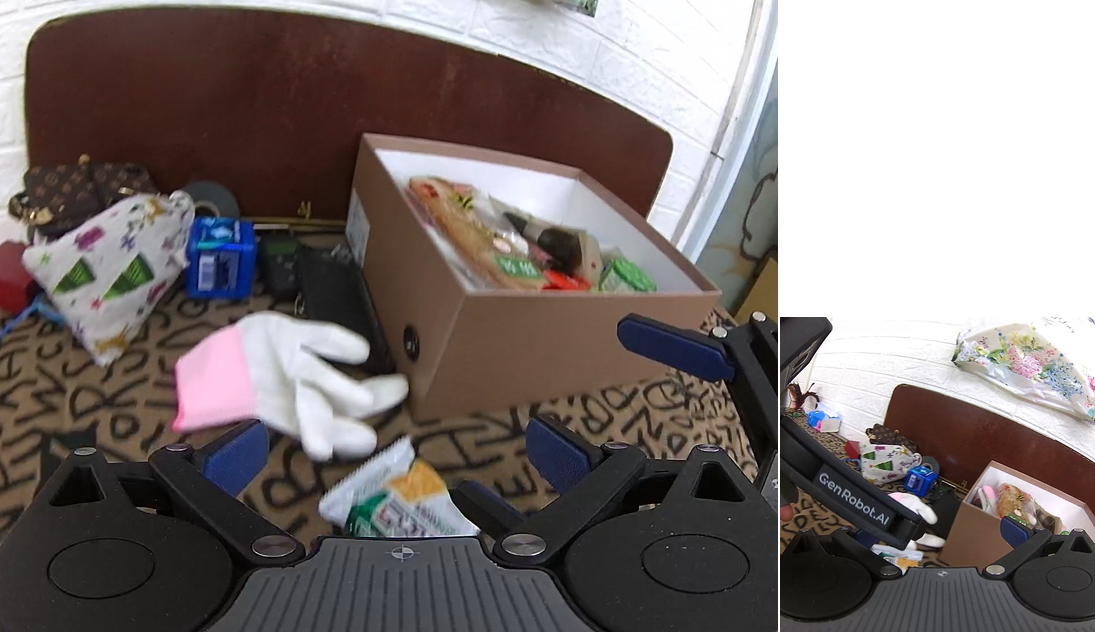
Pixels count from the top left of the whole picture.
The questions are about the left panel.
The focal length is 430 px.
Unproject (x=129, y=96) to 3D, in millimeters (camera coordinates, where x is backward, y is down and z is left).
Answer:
(-319, -215, 255)

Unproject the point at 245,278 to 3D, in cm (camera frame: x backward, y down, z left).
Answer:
(-34.8, -3.2, 12.2)

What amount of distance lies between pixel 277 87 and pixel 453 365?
12.32 inches

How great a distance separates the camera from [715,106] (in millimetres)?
561

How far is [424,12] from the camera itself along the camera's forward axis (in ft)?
1.231

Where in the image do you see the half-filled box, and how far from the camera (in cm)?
(553, 354), 28.8 cm

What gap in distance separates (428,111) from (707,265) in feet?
2.803

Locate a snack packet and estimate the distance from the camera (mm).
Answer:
(398, 496), 216 mm

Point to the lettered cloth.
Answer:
(11, 446)

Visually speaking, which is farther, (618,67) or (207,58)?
(618,67)

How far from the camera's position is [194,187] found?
1.252 ft

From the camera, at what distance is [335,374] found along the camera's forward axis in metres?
0.266

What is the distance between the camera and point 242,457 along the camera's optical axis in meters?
0.113

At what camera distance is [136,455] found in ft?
0.716

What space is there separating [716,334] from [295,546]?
17.4 centimetres

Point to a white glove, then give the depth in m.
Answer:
[290,378], 0.267 m

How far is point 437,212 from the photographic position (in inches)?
14.83

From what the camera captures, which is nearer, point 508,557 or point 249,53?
point 508,557

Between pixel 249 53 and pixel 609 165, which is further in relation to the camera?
pixel 609 165

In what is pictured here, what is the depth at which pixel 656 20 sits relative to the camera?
1.412 feet

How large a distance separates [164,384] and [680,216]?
0.918m
